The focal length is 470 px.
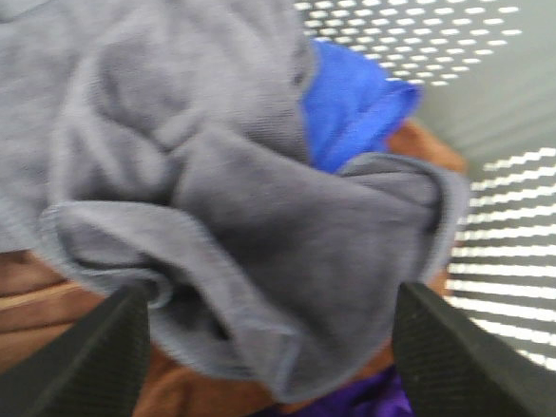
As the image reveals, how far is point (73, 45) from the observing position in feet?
0.713

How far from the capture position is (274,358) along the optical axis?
17.8 centimetres

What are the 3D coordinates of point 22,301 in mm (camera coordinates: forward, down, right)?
(196, 39, -106)

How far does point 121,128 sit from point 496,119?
0.662 ft

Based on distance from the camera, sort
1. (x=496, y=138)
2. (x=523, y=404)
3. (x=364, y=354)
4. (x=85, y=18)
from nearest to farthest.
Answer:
(x=523, y=404) → (x=364, y=354) → (x=85, y=18) → (x=496, y=138)

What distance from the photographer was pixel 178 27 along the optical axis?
0.728 feet

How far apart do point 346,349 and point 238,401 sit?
0.053 meters

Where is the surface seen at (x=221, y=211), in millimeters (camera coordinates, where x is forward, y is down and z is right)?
(207, 1, -25)

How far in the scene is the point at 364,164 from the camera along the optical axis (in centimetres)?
23.8

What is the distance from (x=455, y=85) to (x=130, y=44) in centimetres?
17.9

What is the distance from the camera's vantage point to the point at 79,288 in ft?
0.665

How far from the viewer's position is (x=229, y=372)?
201mm

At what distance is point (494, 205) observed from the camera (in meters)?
0.267

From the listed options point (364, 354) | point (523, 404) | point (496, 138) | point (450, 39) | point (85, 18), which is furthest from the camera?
point (496, 138)

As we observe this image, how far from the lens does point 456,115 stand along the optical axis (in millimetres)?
289

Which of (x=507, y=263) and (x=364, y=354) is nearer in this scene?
(x=364, y=354)

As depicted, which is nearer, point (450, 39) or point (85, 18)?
point (85, 18)

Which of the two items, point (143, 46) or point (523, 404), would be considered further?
point (143, 46)

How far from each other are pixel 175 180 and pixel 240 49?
0.069 meters

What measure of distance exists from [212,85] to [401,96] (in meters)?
0.105

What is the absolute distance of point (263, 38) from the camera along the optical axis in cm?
22.1

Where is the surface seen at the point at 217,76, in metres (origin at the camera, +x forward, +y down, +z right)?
(0.220, -0.063, -0.029)

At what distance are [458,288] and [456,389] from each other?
7.84 inches
